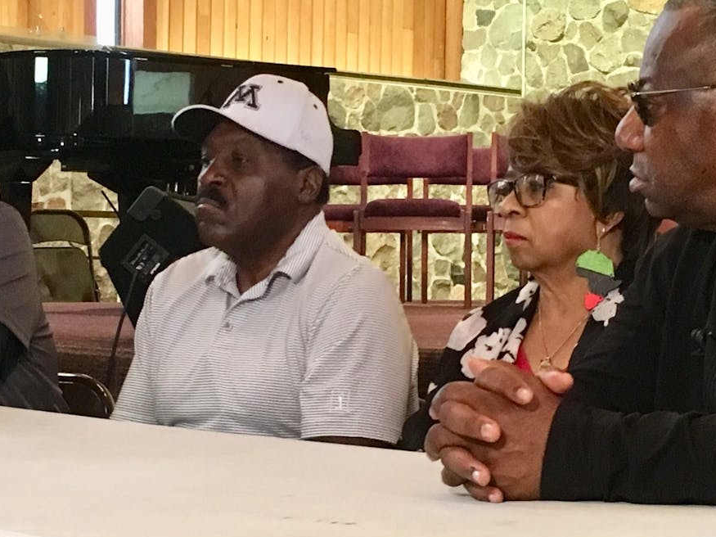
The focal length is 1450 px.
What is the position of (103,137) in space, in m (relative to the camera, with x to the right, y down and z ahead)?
(-0.81, -0.42, 4.59)

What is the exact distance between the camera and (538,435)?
4.44 feet

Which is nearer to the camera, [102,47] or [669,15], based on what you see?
[669,15]

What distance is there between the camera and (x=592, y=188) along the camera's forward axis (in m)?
2.56

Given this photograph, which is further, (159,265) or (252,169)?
(159,265)

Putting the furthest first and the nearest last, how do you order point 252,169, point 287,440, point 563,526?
point 252,169 > point 287,440 > point 563,526

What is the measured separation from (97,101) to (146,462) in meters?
3.17

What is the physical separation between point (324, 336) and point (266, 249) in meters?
0.30

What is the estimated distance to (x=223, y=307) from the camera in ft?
8.19

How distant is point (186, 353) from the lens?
246 centimetres

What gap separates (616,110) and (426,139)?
4.50 m

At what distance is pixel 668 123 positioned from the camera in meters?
1.67

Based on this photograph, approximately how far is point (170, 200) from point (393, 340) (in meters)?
1.51

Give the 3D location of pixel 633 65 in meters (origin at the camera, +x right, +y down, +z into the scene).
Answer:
(1.78, -1.31, 9.34)

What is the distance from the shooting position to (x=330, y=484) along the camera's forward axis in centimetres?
141

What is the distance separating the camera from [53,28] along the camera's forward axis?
24.9 feet

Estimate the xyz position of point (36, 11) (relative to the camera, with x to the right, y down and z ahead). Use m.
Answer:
(-1.68, -1.34, 7.54)

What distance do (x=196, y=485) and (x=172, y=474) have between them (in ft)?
0.30

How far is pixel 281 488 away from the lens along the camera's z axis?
1.37m

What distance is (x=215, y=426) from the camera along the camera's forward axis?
2.41m

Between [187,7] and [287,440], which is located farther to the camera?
[187,7]

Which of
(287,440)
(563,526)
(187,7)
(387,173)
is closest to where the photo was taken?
(563,526)

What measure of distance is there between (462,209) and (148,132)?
2608 mm
